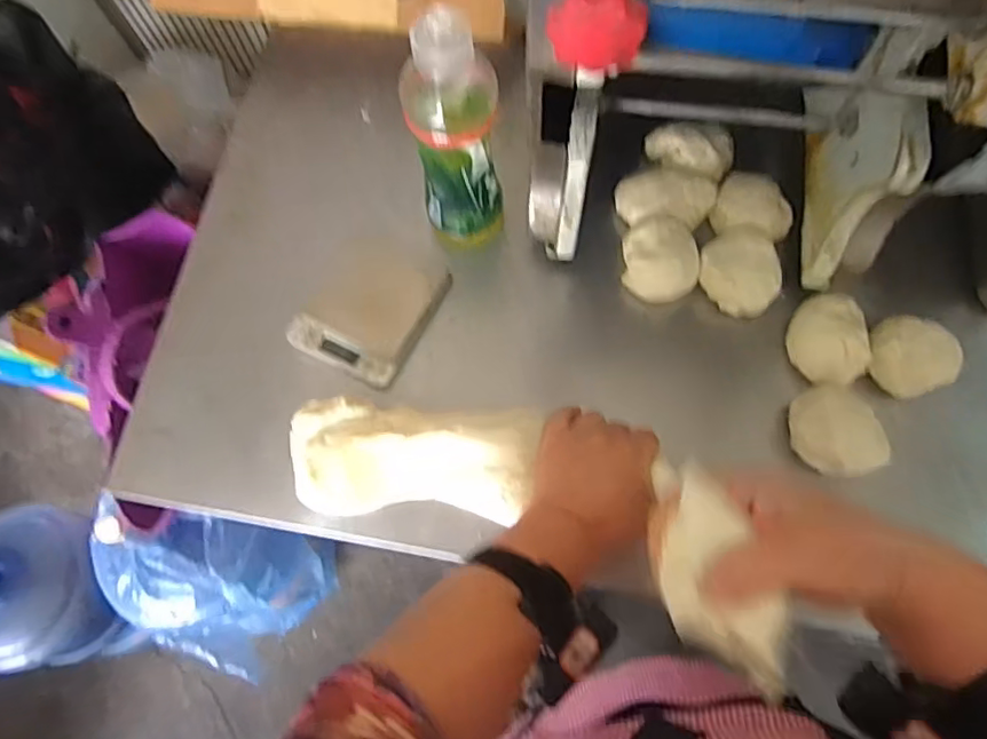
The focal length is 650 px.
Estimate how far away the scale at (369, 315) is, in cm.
59.4
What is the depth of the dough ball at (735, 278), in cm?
57.1
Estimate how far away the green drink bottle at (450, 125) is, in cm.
51.9
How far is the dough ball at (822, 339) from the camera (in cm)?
54.8
